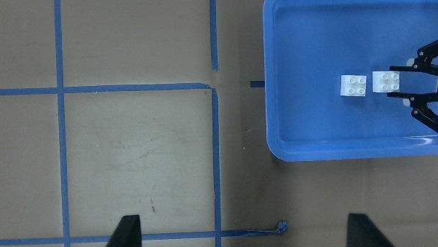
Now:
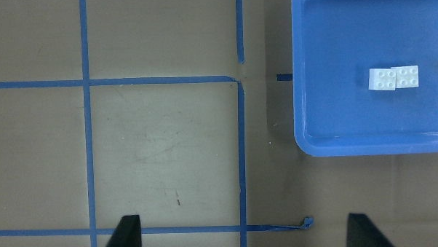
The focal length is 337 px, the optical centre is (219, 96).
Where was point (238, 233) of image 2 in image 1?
[213, 239]
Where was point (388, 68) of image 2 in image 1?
[359, 75]
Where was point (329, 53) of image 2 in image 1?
[300, 60]
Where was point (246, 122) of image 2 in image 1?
[220, 128]
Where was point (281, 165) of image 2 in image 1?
[256, 170]
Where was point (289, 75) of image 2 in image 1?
[262, 82]
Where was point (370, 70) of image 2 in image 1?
[342, 76]
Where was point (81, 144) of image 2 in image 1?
[55, 152]
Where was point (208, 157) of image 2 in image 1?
[183, 164]
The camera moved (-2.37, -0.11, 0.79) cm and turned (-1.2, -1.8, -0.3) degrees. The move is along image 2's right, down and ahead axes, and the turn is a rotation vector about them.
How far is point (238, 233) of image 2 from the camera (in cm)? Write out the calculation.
Same point in image 1: (213, 239)
Lens distortion: small
Corrected for the turn = (213, 239) rotated by (1.2, 1.8, 0.3) degrees = (223, 231)
Parallax in x = 223 - 238 = -15 px
Pixels from centre = 223 - 219 = 4 px
Depth = (focal length · move right - pixels from centre · move ahead) / parallax = (337 · (-2.37) - 4 · 0.79) / (-15) = (-798.69 - 3.16) / (-15) = -801.85 / (-15) = 53.5 cm
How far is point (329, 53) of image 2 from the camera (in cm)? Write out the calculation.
Same point in image 1: (300, 60)
Lens distortion: small
Corrected for the turn = (300, 60) rotated by (1.2, 1.8, 0.3) degrees = (312, 53)
Parallax in x = 312 - 329 = -17 px
Pixels from centre = 312 - 219 = 93 px
Depth = (focal length · move right - pixels from centre · move ahead) / parallax = (337 · (-2.37) - 93 · 0.79) / (-17) = (-798.69 - 73.47) / (-17) = -872.16 / (-17) = 51.3 cm
